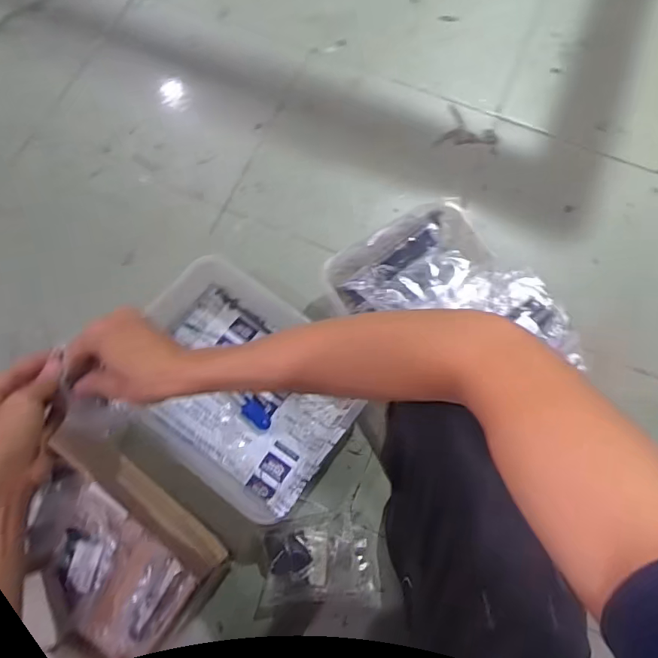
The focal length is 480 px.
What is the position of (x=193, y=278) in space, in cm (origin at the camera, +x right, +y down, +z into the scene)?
(-21.4, -8.0, 74.9)

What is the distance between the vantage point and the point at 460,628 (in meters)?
0.392

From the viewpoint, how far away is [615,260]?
0.827 meters

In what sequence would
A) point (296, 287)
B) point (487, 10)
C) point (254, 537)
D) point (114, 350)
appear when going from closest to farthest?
point (114, 350) → point (254, 537) → point (296, 287) → point (487, 10)

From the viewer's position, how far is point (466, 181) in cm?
87.0

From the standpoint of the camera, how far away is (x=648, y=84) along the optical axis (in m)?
0.949

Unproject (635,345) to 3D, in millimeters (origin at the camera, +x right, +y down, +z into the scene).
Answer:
(492, 27, 763)

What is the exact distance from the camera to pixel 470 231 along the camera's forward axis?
0.758m

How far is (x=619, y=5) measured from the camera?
993mm

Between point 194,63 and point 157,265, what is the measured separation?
14.35 inches

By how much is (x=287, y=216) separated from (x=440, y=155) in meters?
0.308

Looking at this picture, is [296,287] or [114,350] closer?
[114,350]

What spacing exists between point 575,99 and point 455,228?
438 millimetres

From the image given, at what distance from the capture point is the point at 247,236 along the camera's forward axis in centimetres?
82.3

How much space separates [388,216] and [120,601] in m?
0.705

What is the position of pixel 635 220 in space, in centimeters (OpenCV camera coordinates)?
(55.3, -19.6, 85.8)

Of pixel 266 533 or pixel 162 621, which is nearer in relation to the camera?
pixel 162 621

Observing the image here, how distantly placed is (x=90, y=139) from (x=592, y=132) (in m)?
0.926

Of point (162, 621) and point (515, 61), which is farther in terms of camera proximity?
point (515, 61)

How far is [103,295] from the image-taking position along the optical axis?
2.448 feet

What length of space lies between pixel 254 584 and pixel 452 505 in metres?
0.379

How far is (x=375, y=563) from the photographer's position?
651 millimetres

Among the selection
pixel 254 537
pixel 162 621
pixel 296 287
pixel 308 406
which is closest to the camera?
pixel 162 621
